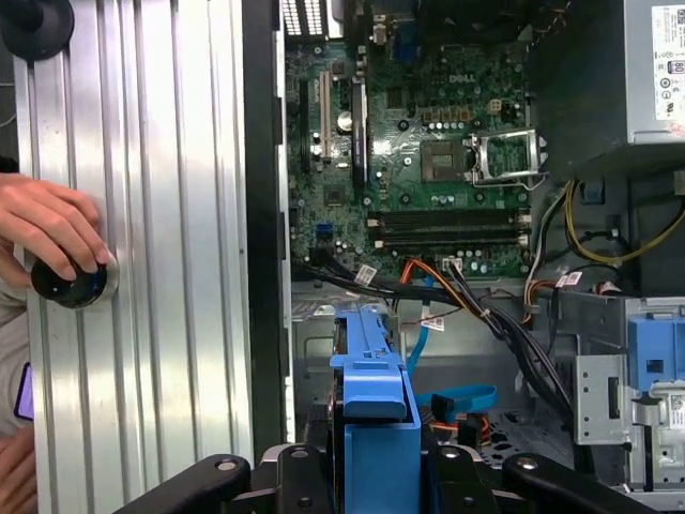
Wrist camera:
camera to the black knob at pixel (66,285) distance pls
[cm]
40.0 cm from the camera.
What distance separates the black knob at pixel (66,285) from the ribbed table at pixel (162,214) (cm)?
It's about 11.4 cm.
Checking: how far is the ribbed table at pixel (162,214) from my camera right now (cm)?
Close to 45.3 cm.
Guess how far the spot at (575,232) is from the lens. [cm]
It's about 43.3 cm away.
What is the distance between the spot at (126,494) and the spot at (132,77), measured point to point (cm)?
About 44.9 cm.
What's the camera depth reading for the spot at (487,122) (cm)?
Close to 42.6 cm.
